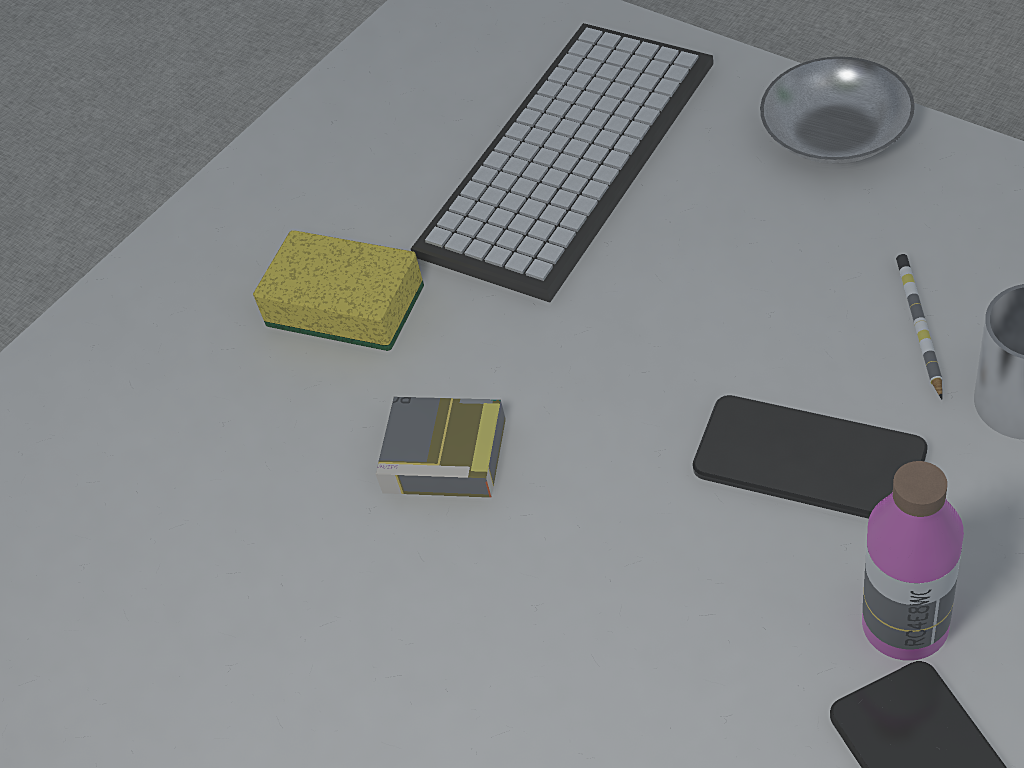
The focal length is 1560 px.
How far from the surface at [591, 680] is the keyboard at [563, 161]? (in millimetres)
474
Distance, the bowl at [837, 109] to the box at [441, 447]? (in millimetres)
467
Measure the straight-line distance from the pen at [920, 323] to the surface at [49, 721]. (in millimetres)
683
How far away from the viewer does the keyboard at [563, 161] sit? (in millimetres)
1307
